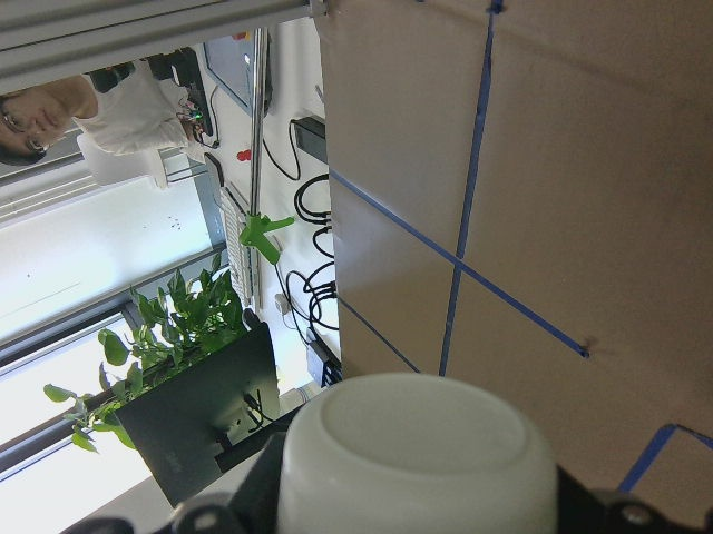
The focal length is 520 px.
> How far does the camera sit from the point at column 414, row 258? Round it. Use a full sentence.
Judging by eye, the point at column 414, row 258 is 62 centimetres from the camera.
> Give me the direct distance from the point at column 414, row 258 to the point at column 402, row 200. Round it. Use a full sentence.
The straight-line distance between the point at column 414, row 258 and the point at column 402, row 200 is 7 centimetres.
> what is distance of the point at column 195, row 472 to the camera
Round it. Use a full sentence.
The point at column 195, row 472 is at a depth of 116 centimetres.
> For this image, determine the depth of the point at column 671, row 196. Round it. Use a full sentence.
In this image, the depth of the point at column 671, row 196 is roughly 34 centimetres.
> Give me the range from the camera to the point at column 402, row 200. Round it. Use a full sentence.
Seen from the camera, the point at column 402, row 200 lies at a depth of 59 centimetres.
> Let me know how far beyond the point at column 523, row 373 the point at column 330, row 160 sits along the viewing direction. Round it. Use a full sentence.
With the point at column 523, row 373 set to zero depth, the point at column 330, row 160 sits at 13 centimetres.
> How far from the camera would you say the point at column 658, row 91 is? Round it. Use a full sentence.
The point at column 658, row 91 is at a depth of 32 centimetres.
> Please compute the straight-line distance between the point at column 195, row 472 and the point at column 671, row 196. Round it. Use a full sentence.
distance from the point at column 195, row 472 to the point at column 671, row 196 is roughly 112 centimetres
